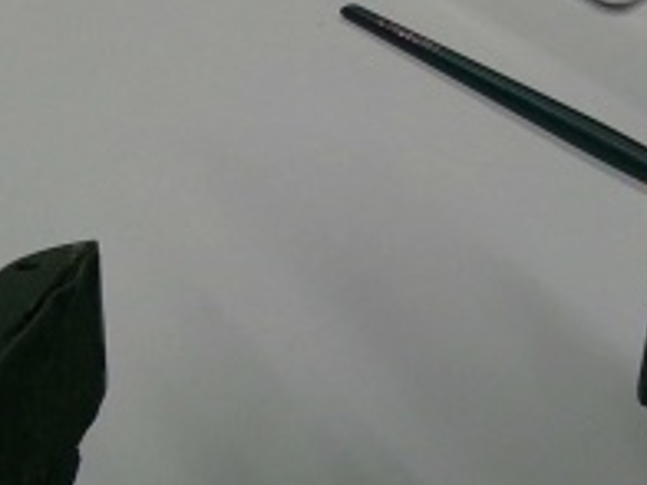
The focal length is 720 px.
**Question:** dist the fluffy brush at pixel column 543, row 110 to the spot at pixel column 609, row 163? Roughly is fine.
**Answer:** 0.02 m.

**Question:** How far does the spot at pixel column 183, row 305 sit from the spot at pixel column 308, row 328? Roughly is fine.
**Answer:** 0.03 m.

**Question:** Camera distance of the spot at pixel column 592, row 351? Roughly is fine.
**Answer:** 0.16 m.

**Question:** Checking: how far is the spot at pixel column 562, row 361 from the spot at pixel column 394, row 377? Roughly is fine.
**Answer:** 0.04 m.

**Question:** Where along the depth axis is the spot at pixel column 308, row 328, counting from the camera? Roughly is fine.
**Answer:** 0.16 m.

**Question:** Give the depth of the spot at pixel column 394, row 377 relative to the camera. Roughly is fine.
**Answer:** 0.16 m.

